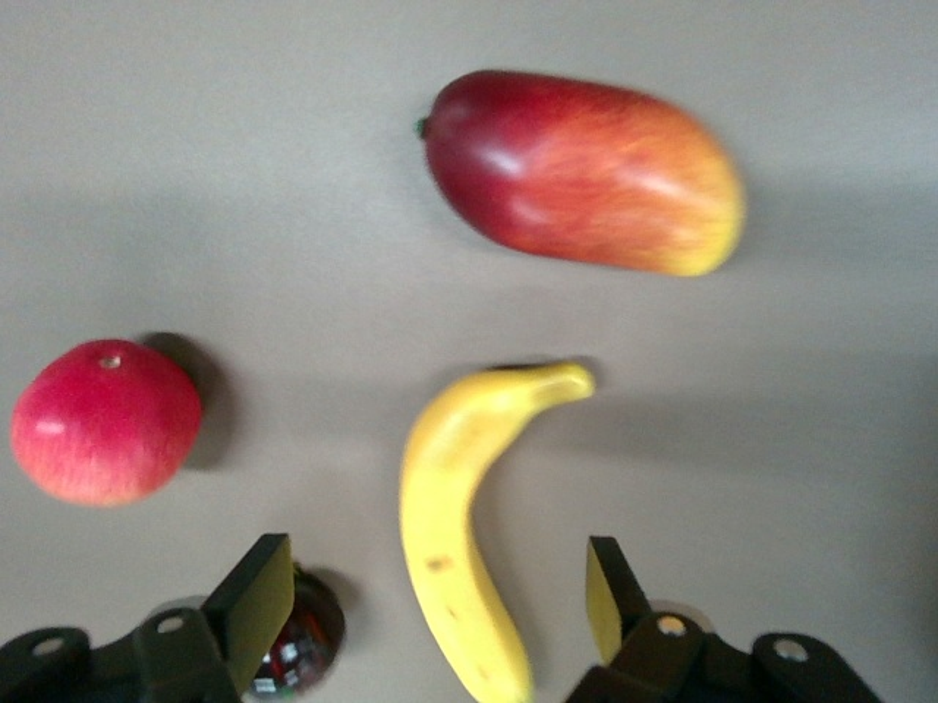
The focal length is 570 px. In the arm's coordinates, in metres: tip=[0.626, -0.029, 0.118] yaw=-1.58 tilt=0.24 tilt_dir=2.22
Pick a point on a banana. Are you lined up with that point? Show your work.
Banana: at (455, 498)
Going straight down, the gripper lands at: (488, 452)
Offset right in the picture ≈ -0.015 m
Offset up in the picture ≈ -0.023 m
Picture right, in the arm's axes = (cos(yaw), sin(yaw)) = (cos(-1.58), sin(-1.58)) = (-0.009, -1.000)
Picture up, in the arm's axes = (-sin(yaw), cos(yaw)) = (1.000, -0.009)
Move = offset right × picture right + offset up × picture up = -0.015 × (-0.009, -1.000) + (-0.023) × (1.000, -0.009) = (-0.023, 0.015) m
Goal = tip + move = (0.626, -0.029) + (-0.023, 0.015) = (0.603, -0.014) m
Distance to move = √((-0.023)² + 0.015²) = 0.027 m
Lined up (within 0.02 m)? 0.027 ≥ 0.02, so no
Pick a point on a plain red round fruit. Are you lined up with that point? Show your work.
Plain red round fruit: at (103, 422)
Going straight down, the gripper lands at: (488, 452)
Offset right in the picture ≈ -0.165 m
Offset up in the picture ≈ 0.016 m
Picture right, in the arm's axes = (cos(yaw), sin(yaw)) = (cos(-1.58), sin(-1.58)) = (-0.009, -1.000)
Picture up, in the arm's axes = (-sin(yaw), cos(yaw)) = (1.000, -0.009)
Move = offset right × picture right + offset up × picture up = -0.165 × (-0.009, -1.000) + 0.016 × (1.000, -0.009) = (0.017, 0.165) m
Goal = tip + move = (0.626, -0.029) + (0.017, 0.165) = (0.643, 0.136) m
Distance to move = √(0.017² + 0.165²) = 0.166 m
Lined up (within 0.02 m)? 0.166 ≥ 0.02, so no
